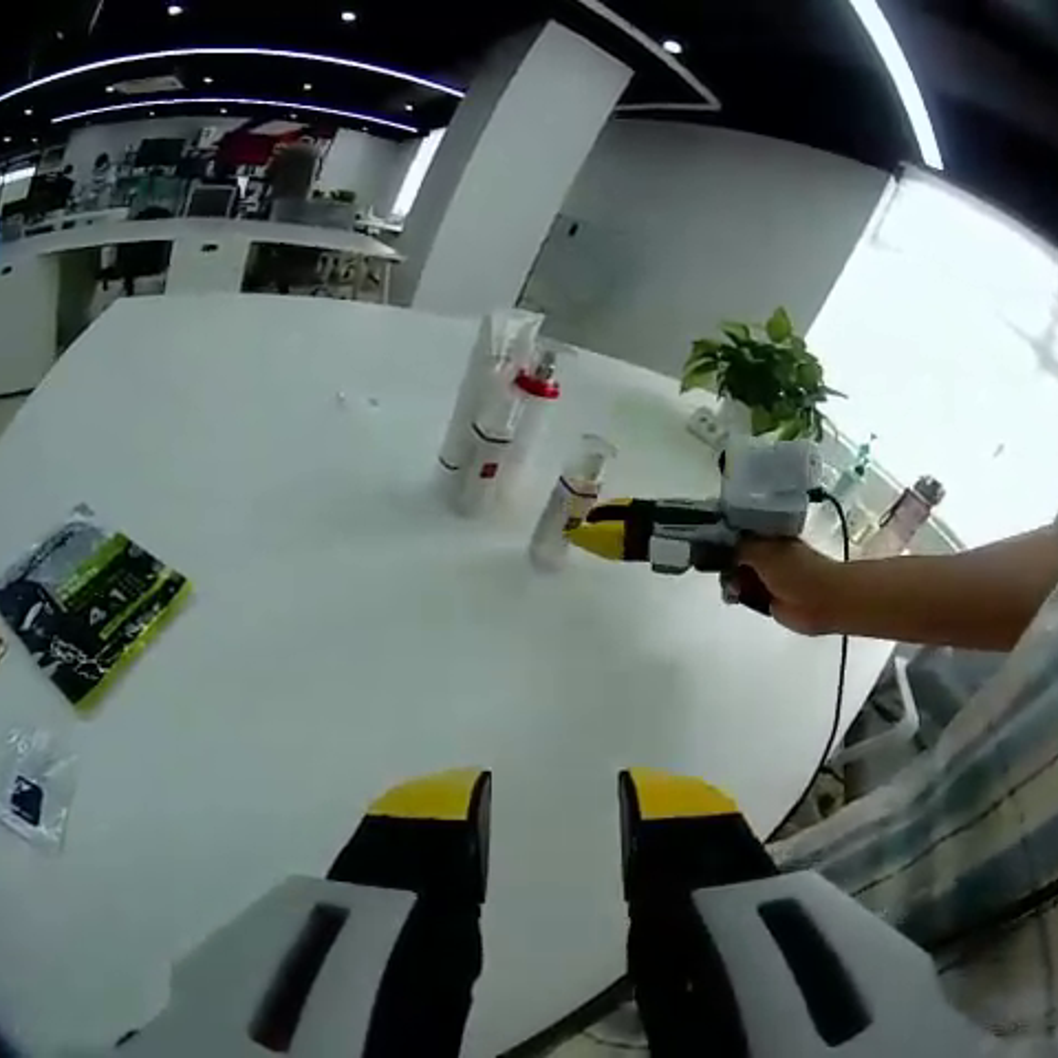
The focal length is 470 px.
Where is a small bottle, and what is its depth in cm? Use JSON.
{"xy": [574, 497], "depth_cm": 36.8}
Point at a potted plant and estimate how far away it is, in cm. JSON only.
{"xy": [763, 373], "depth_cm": 91.0}
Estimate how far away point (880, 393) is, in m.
1.831
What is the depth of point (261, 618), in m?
0.250
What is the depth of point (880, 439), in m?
1.878
